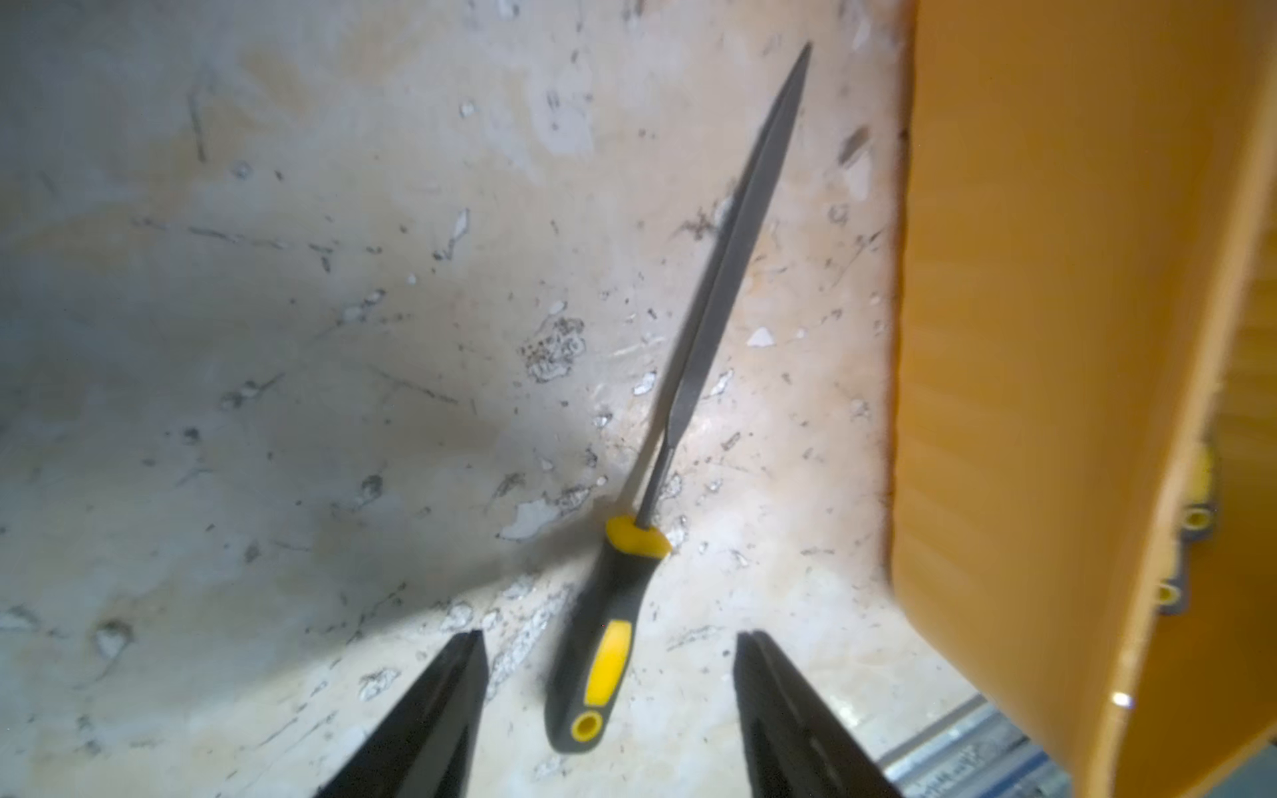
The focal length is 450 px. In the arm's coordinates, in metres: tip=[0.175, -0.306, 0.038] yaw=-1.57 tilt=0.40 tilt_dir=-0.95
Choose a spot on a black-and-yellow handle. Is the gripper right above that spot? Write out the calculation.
Black-and-yellow handle: at (592, 663)
Spot straight below the gripper: (595, 593)
Gap right in the picture: about -0.002 m
Gap up in the picture: about -0.015 m
Picture right, in the arm's axes = (cos(yaw), sin(yaw)) = (cos(-1.57), sin(-1.57)) = (0.001, -1.000)
Picture up, in the arm's axes = (-sin(yaw), cos(yaw)) = (1.000, 0.001)
Move = gap right * picture right + gap up * picture up = -0.002 * (0.001, -1.000) + (-0.015) * (1.000, 0.001) = (-0.015, 0.002) m
Goal = tip + move = (0.175, -0.306) + (-0.015, 0.002) = (0.160, -0.304) m
Distance to move = sqrt((-0.015)^2 + 0.002^2) = 0.015 m
Lined up (within 0.02 m)? 0.015 < 0.02, so yes
